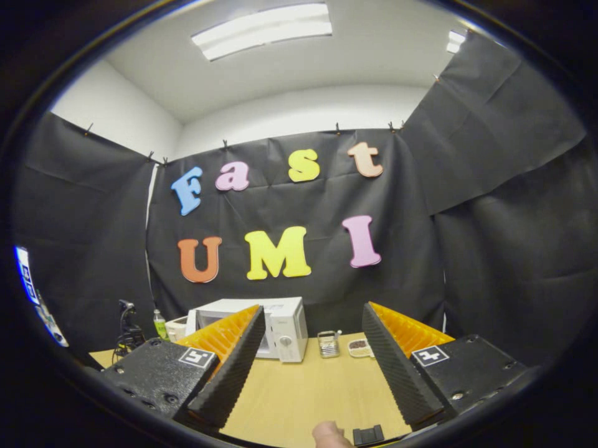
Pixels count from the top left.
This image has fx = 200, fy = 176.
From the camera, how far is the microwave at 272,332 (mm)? roughly 598 mm
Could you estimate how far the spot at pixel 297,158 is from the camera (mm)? roughly 1195 mm
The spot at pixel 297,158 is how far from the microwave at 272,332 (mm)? roughly 1080 mm
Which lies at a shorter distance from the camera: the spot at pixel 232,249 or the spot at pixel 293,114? the spot at pixel 232,249
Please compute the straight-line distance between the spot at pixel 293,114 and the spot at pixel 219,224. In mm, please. roughly 1478 mm
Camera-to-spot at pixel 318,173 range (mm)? roughly 1163 mm
